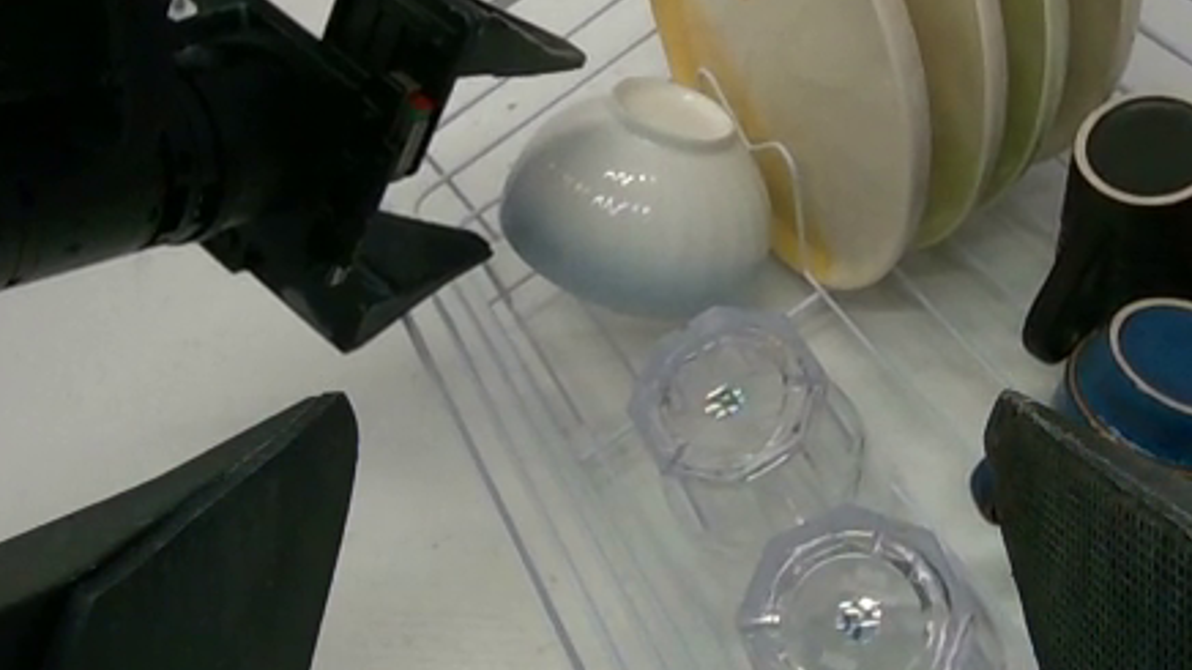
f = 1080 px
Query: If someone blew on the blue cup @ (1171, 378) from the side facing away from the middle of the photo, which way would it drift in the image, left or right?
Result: left
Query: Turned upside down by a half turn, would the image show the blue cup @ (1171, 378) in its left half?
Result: yes
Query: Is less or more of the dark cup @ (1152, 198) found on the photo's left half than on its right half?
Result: less
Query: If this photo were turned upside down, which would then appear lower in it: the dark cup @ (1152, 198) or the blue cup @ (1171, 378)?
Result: the dark cup
